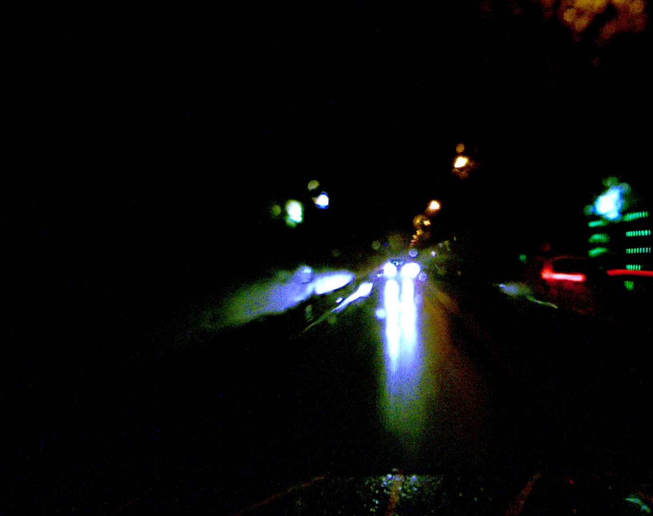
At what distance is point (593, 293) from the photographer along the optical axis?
5.16 m

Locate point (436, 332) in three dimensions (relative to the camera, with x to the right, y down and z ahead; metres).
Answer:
(2.49, 1.71, 9.11)

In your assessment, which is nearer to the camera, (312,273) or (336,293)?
(312,273)

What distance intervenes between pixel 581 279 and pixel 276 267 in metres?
8.49

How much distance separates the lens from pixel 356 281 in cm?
2937

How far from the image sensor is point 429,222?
3463 cm

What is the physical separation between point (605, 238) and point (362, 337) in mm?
9377

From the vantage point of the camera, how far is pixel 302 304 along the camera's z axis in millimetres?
14229

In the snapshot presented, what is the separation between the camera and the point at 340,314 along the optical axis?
12.9 m

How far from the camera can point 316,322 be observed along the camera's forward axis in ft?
35.3

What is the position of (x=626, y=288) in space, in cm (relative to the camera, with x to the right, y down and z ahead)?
(397, 40, 487)

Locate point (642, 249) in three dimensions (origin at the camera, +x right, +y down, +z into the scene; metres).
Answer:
(8.92, -0.25, 10.32)

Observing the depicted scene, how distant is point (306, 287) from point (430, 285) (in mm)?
12725

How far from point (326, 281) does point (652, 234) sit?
495 inches

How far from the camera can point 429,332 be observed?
9.05 meters

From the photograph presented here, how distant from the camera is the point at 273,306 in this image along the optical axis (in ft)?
37.5

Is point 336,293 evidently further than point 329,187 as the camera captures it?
Yes

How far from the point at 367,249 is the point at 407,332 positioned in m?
31.8

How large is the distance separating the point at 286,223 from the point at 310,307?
294 centimetres

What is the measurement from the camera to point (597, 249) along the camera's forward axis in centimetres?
1300
